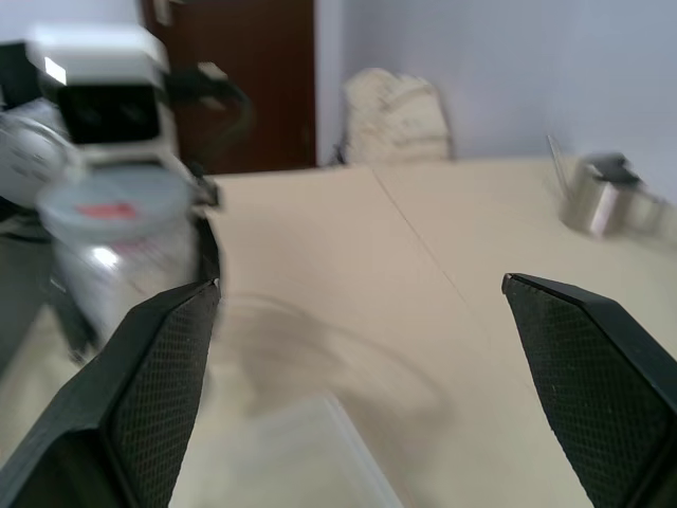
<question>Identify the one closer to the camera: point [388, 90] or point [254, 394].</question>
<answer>Point [254, 394].</answer>
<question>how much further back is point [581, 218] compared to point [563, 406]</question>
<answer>0.461 m.</answer>
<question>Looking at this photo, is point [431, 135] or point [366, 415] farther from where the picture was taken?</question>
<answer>Point [431, 135].</answer>
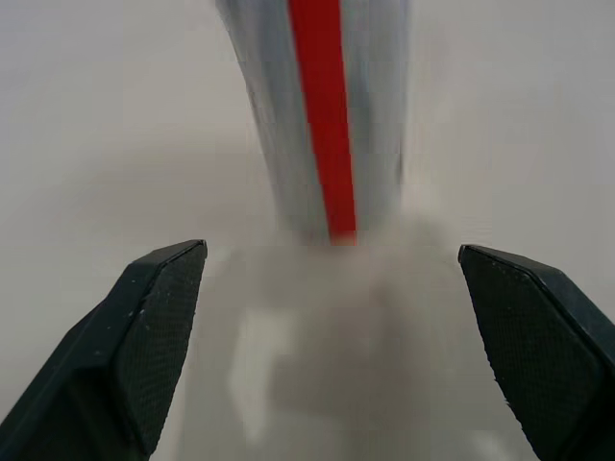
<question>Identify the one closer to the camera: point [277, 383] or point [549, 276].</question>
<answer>Point [549, 276].</answer>
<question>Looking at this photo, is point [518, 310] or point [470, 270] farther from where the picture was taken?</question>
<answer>Point [470, 270].</answer>
